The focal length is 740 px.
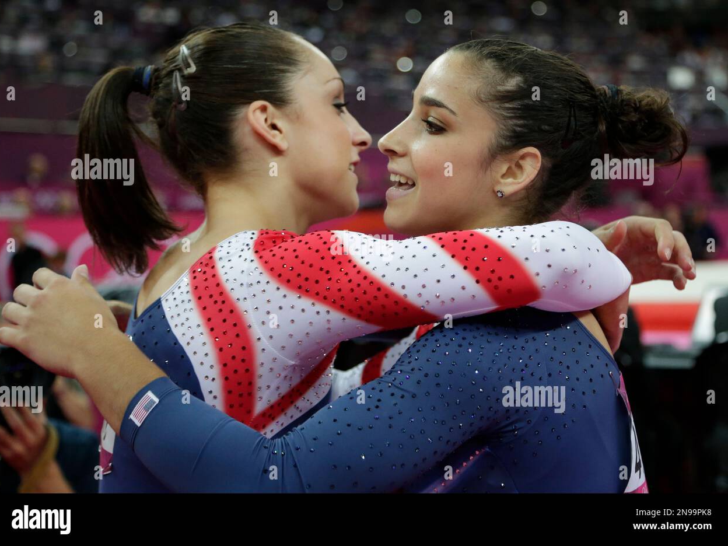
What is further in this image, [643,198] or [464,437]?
[643,198]

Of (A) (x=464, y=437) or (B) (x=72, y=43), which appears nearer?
(A) (x=464, y=437)

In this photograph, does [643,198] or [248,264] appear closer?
[248,264]

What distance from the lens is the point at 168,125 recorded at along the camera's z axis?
4.45 feet

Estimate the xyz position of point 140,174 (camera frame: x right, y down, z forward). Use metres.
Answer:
(-0.43, -0.19, 1.41)

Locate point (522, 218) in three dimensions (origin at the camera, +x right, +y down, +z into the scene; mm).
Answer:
(263, -90, 1223)

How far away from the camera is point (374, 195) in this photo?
827cm

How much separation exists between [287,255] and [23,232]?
4.38m

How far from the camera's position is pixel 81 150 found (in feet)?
4.49

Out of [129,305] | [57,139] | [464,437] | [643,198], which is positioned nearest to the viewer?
[464,437]

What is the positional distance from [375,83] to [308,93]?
9307mm

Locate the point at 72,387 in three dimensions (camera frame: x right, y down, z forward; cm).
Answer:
(-103, 40, 262)

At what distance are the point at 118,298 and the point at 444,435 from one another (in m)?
1.47

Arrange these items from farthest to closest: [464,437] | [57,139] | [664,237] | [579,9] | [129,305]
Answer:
[579,9]
[57,139]
[129,305]
[664,237]
[464,437]

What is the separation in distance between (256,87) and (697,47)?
16654 mm

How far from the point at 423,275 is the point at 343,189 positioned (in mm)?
494

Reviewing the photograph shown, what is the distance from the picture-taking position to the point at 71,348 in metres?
1.02

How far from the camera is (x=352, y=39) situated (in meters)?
11.6

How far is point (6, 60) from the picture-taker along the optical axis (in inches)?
302

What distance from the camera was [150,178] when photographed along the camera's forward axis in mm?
1724

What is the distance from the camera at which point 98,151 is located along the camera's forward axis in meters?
1.35

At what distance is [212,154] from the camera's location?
1.30 meters
